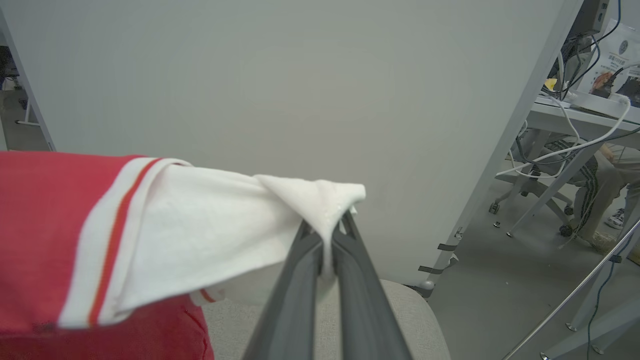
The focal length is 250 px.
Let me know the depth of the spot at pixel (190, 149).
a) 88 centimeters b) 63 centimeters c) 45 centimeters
b
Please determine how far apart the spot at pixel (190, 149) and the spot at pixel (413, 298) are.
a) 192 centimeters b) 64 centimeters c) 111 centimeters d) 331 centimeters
b
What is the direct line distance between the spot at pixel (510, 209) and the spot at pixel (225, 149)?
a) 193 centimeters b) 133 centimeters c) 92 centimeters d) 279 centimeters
a
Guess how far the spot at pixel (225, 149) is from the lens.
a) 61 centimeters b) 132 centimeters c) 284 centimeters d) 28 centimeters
a
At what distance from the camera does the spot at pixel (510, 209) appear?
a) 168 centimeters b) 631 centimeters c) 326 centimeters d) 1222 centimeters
a
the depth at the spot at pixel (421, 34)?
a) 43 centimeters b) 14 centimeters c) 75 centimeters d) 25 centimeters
a
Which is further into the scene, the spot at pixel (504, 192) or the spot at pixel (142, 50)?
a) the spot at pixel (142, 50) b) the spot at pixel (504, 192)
b
